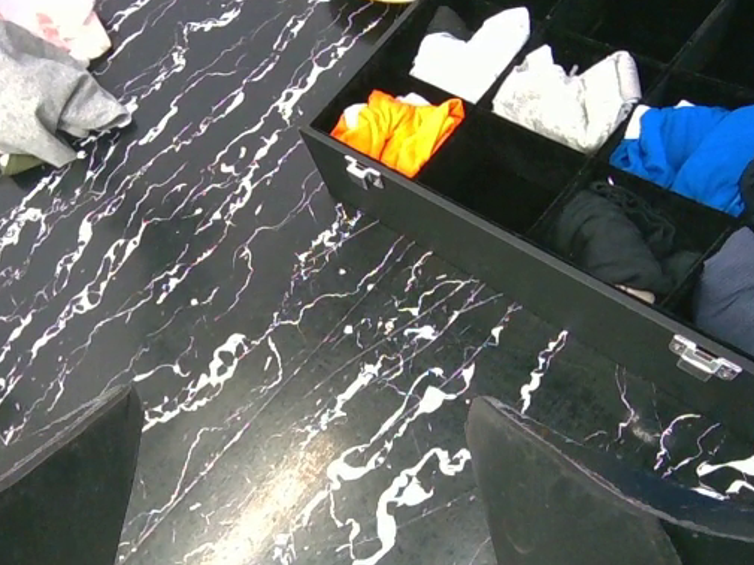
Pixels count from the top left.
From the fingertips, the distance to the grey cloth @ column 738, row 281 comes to 10.9in.
